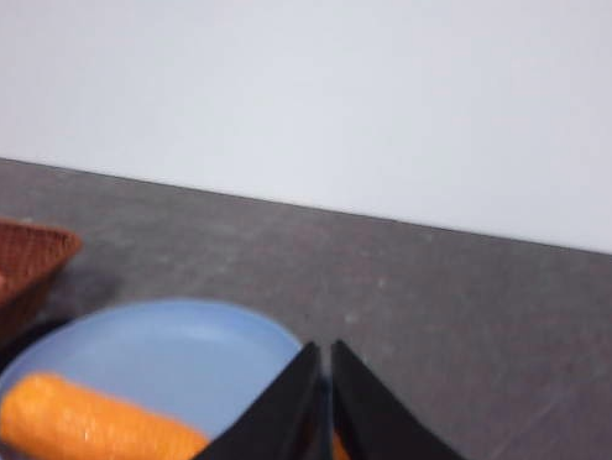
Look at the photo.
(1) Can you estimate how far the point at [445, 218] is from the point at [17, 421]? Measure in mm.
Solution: My estimate is 576 mm.
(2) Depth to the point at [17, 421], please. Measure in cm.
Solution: I'd estimate 31.1 cm.
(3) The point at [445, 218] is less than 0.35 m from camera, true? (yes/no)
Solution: no
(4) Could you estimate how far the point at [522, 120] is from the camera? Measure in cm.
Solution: The camera is 68.7 cm from the point at [522, 120].
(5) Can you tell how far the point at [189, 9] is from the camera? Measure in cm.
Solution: Looks like 74.8 cm.
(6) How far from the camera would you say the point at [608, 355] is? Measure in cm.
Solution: It's 48.9 cm away.
